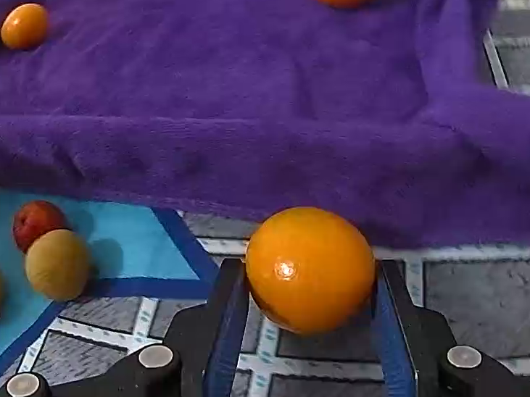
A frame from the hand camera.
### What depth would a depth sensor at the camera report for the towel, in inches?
7.5 inches

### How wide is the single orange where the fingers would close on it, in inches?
1.2 inches

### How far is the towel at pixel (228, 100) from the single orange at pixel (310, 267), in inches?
4.2 inches

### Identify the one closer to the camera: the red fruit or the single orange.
The single orange

